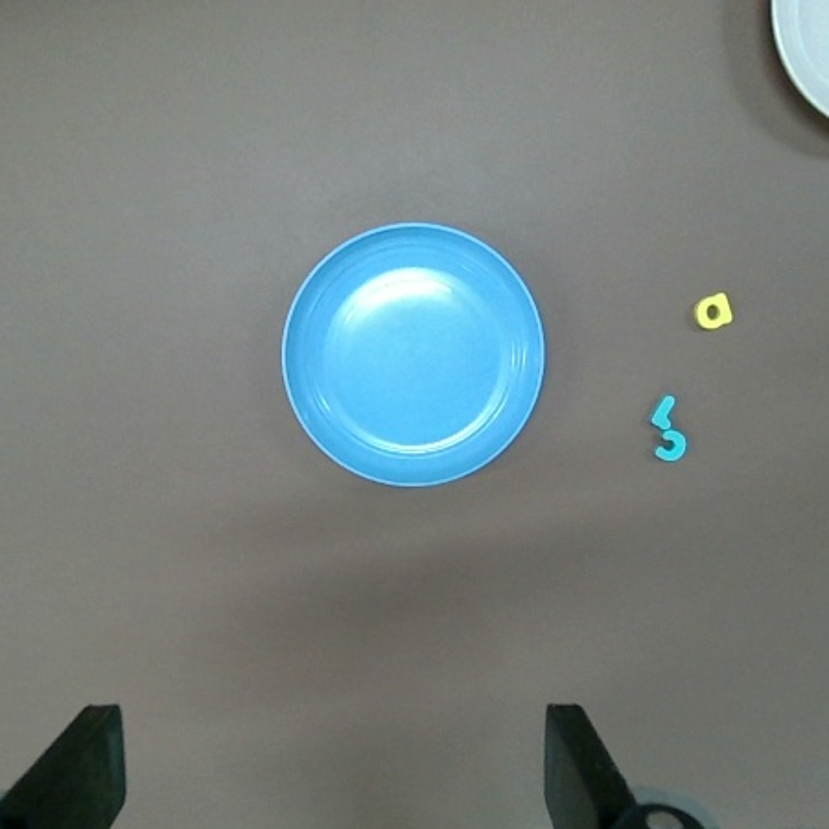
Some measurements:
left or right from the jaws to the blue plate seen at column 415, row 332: Right
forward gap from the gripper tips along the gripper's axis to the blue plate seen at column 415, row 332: 0.40 metres
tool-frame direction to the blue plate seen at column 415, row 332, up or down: Up
